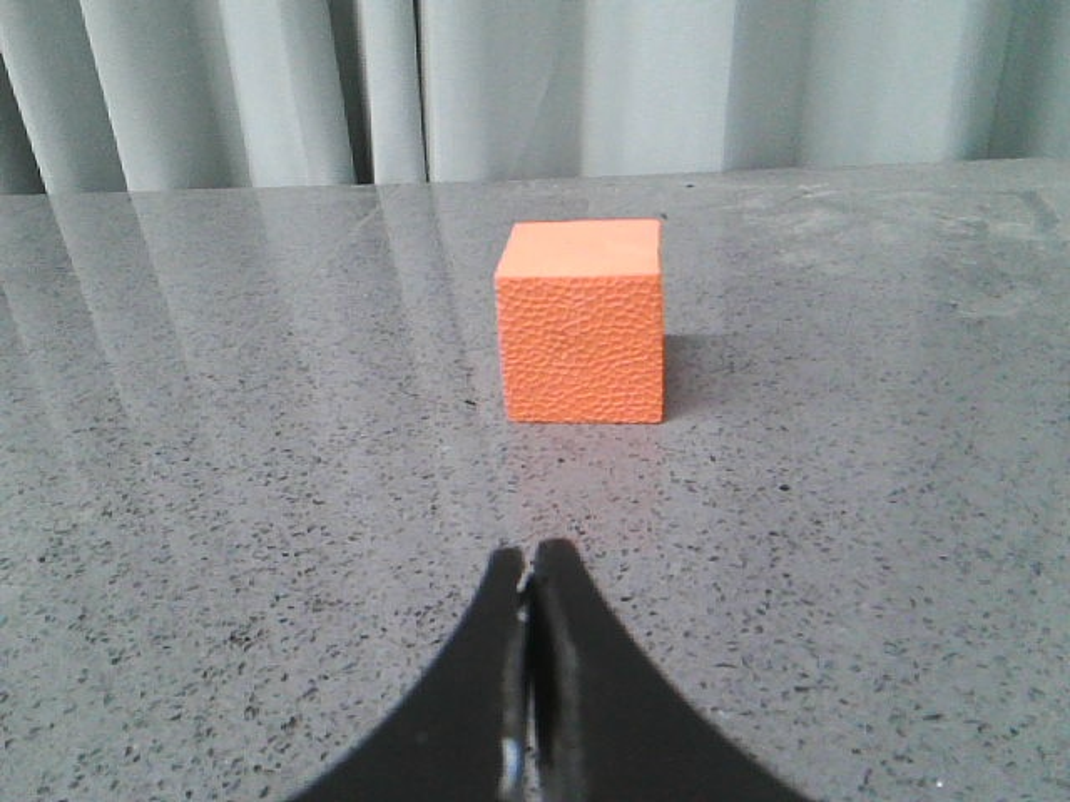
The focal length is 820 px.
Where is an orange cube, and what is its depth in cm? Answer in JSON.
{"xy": [577, 283], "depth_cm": 28.5}
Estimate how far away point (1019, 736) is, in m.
0.181
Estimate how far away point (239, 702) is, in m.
0.203
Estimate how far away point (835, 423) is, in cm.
30.1
